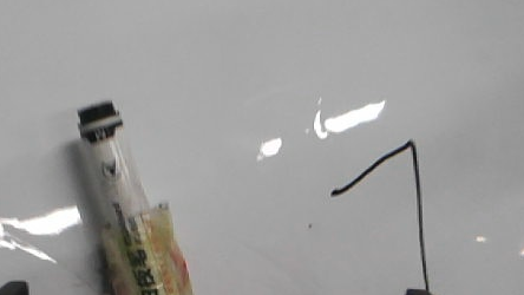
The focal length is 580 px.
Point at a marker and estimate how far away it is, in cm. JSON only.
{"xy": [151, 280], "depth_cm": 20.0}
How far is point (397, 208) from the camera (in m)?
0.275
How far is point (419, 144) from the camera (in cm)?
28.4
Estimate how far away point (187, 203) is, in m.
0.227
